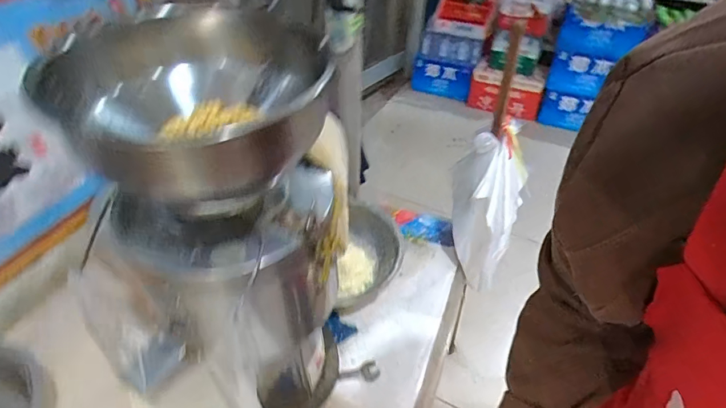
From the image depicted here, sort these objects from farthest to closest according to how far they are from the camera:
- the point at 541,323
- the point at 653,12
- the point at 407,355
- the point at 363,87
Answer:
the point at 363,87
the point at 653,12
the point at 407,355
the point at 541,323

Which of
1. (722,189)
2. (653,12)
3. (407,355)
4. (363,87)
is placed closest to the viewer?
(722,189)

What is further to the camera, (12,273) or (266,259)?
(12,273)

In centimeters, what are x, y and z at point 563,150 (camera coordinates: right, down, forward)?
(107.5, -28.9, 233.4)

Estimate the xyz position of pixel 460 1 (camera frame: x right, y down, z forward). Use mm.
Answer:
(549, -1134, 2443)

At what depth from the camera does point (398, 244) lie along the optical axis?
105.6 centimetres

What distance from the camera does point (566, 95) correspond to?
235.8 cm

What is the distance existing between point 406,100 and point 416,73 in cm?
18.0

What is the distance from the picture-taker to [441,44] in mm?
2515

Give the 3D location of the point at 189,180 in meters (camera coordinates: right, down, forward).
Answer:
(-0.138, -0.019, 0.345)

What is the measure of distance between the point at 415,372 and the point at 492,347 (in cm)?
68.8

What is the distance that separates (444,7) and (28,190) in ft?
7.221

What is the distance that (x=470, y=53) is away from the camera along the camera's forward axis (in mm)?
2619

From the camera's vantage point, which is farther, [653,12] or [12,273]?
[653,12]

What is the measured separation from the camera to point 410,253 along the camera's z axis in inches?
39.99

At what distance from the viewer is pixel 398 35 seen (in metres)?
2.731

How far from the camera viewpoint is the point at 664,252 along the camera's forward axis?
0.740ft

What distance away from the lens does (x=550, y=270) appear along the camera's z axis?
1.373 ft

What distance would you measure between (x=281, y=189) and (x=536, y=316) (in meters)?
0.290

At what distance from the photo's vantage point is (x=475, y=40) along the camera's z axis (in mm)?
2523

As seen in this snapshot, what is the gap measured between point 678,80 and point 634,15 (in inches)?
95.36

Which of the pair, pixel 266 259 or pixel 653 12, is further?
pixel 653 12

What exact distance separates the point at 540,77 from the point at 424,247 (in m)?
1.908
